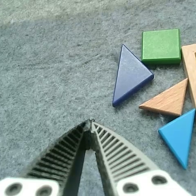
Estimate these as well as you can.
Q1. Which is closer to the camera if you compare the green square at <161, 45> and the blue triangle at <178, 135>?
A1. blue triangle

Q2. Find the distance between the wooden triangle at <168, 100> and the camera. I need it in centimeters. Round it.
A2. 15

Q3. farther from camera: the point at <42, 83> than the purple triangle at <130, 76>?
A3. Yes

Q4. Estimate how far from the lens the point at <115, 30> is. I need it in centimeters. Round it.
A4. 20

